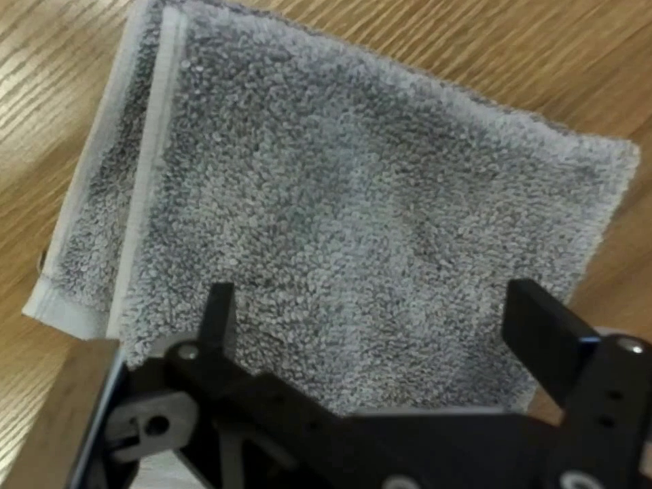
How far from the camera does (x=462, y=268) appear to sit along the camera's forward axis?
0.19 metres

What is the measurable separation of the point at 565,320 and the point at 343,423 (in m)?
0.08

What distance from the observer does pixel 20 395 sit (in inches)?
7.77

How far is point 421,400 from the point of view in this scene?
0.20 m

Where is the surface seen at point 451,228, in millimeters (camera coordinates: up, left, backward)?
(6, -46, -189)

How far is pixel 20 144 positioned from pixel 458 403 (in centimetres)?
19.5

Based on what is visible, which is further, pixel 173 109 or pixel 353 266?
pixel 353 266

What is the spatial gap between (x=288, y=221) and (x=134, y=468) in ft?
0.31

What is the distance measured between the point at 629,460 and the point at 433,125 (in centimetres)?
12.0

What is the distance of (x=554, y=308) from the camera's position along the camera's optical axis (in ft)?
0.46

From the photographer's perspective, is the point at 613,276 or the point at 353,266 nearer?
the point at 353,266

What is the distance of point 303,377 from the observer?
0.638ft

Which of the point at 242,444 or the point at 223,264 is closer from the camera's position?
the point at 242,444

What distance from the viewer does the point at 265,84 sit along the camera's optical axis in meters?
0.16

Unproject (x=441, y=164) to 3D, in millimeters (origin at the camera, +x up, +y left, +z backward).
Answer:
(28, -41, -179)

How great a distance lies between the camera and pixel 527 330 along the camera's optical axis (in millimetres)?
152

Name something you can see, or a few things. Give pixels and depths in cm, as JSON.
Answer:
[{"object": "pale hems", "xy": [142, 183], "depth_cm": 16.3}]

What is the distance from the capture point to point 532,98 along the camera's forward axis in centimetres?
19.3
